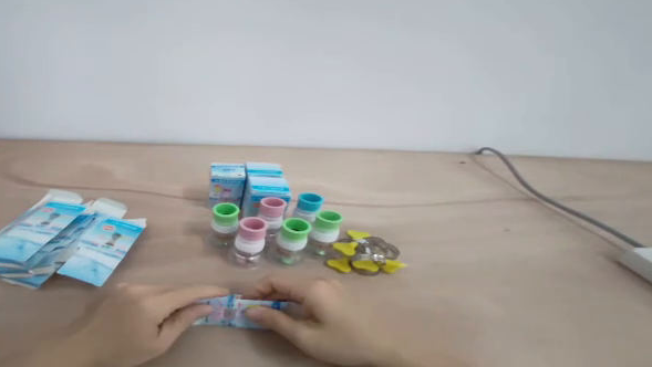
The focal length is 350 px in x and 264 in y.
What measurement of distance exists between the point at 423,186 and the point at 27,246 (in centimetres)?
56.7

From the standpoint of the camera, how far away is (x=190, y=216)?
0.43m

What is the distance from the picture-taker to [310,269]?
1.259ft

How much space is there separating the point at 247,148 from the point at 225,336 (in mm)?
457

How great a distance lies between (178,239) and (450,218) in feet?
1.21

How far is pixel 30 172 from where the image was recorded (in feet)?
1.41

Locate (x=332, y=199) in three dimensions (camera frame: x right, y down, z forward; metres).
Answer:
(0.007, 0.031, 0.550)

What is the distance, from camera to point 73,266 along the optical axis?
27.6 cm

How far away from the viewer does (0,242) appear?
25.0 cm

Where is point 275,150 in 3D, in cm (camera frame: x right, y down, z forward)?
(-9.6, -8.6, 69.5)

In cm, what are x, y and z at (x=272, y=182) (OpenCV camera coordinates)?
(-6.1, -0.2, 42.3)

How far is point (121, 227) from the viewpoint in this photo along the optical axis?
1.146ft

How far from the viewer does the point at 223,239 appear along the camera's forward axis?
1.243 ft

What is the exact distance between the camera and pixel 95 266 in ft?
0.95

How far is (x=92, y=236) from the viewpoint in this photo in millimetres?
317
